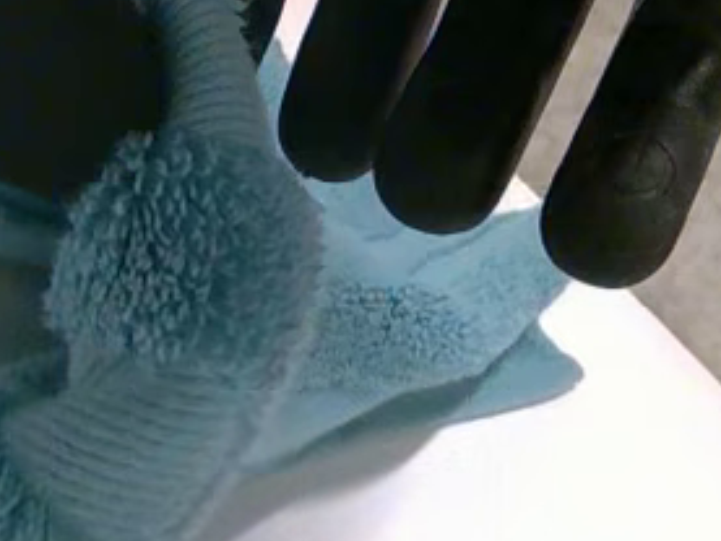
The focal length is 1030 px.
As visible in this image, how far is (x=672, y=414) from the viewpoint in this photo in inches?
20.83

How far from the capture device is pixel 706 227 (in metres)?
0.641

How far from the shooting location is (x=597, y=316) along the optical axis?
1.859 feet

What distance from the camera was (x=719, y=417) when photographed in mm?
592

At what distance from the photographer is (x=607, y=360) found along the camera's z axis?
1.710 feet
